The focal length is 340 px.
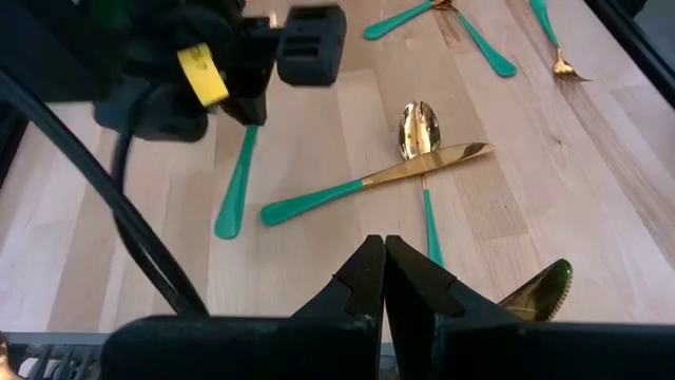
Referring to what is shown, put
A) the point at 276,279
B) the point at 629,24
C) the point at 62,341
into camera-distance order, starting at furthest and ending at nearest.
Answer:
the point at 629,24, the point at 276,279, the point at 62,341

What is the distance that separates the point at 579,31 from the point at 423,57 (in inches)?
7.42

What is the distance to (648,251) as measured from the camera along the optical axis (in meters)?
0.273

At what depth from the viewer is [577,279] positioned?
269 mm

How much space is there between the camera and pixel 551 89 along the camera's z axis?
0.364 m

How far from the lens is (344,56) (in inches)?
16.56

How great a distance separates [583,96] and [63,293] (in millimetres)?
546

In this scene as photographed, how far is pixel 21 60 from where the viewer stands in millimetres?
122

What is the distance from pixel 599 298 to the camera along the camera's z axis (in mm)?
260

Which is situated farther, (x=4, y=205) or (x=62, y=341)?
(x=4, y=205)

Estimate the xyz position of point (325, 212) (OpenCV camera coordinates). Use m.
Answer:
(-0.014, 0.018, 0.321)

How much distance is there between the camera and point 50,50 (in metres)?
0.118

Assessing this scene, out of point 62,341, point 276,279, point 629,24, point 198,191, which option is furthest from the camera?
point 629,24

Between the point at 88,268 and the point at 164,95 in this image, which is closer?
the point at 164,95

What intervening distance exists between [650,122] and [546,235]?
0.562 feet

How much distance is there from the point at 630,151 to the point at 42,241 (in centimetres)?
57.8

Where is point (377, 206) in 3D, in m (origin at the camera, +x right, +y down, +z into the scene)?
(0.034, 0.012, 0.318)

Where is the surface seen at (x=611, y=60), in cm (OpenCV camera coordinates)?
(30.0, -14.8, 37.4)

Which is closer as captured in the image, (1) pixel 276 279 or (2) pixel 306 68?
(2) pixel 306 68

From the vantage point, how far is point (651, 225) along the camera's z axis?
0.283 metres

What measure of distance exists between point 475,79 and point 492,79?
1.8cm

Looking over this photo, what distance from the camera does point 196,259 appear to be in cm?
31.2

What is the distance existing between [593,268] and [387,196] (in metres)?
0.176
